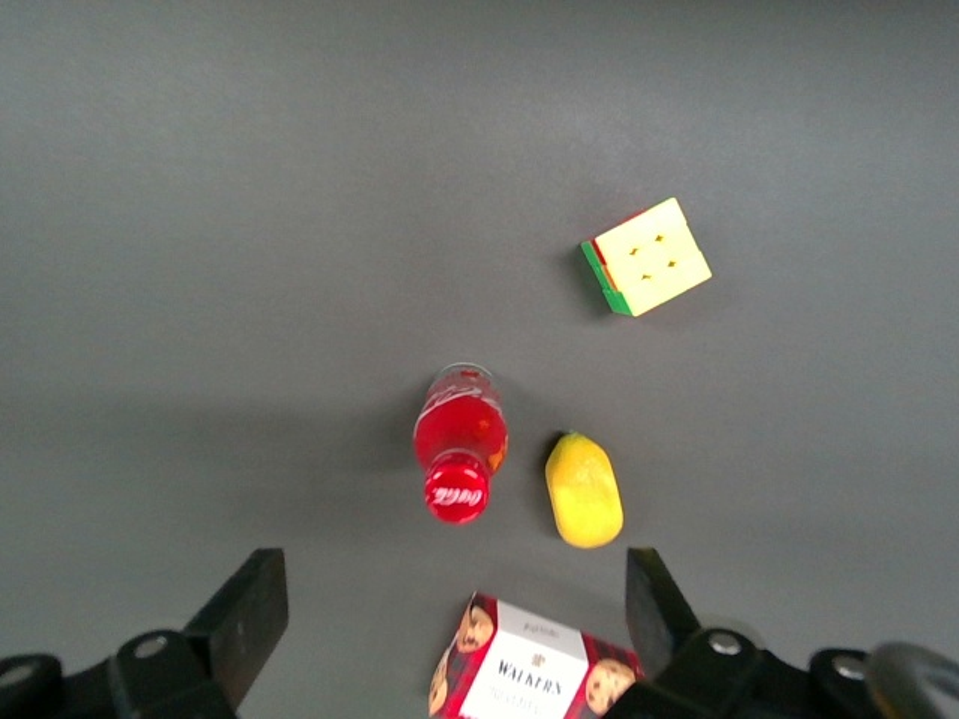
**Assuming they are the same real size, which would fill less of this camera's frame, the red cap located at (457, 478) or the yellow lemon located at (580, 480)?**
The yellow lemon.

**Advising a photographer using on-camera flash on two matching objects: which risks being overexposed, the yellow lemon located at (580, 480) or the red cap located at (457, 478)?**
The red cap.

